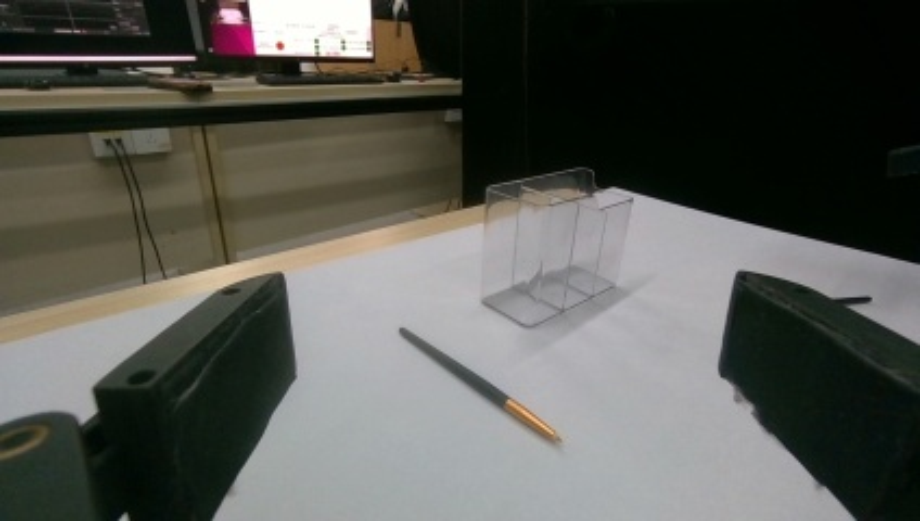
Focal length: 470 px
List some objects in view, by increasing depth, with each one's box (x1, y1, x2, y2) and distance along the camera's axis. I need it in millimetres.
- clear acrylic organizer: [482, 167, 634, 326]; 349 mm
- white power outlet: [89, 128, 171, 158]; 1215 mm
- computer monitor: [0, 0, 195, 74]; 1356 mm
- computer monitor: [197, 0, 375, 76]; 1703 mm

